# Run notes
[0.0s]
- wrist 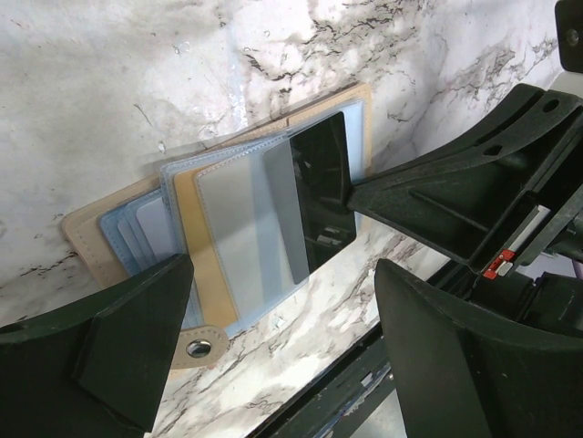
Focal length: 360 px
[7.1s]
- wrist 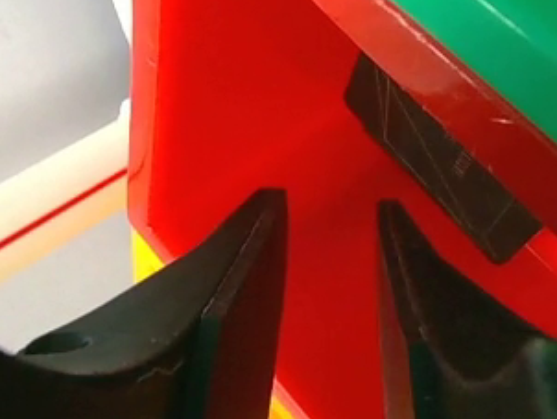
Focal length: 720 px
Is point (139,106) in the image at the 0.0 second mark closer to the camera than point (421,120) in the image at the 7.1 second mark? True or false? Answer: true
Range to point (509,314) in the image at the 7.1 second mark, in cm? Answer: approximately 8.4 cm
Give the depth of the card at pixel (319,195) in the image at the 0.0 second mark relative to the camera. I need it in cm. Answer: approximately 19.5 cm
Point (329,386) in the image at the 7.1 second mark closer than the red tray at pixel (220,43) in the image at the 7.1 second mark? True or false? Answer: false
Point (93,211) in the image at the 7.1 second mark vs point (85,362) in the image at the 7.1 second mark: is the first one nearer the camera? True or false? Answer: false
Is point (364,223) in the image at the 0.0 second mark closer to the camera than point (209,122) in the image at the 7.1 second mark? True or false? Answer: false
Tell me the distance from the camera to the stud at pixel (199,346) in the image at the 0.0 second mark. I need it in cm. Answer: approximately 14.6 cm
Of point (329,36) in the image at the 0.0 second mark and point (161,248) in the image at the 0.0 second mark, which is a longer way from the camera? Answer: point (329,36) in the image at the 0.0 second mark
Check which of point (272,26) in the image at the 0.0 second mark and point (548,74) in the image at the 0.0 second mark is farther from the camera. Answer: point (548,74) in the image at the 0.0 second mark
